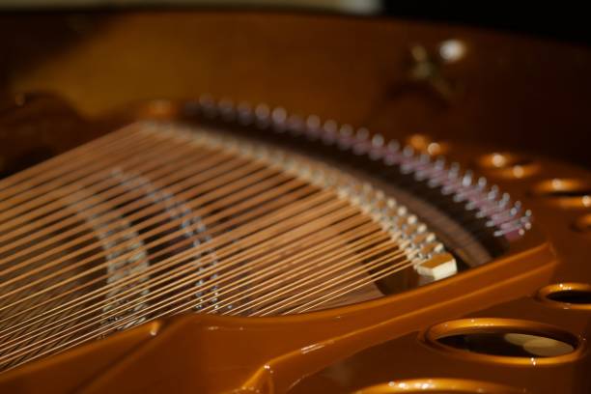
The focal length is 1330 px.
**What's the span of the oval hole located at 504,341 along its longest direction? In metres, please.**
I make the oval hole located at 504,341 about 0.100 metres.

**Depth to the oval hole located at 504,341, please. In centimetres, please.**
Looks like 85.8 centimetres.

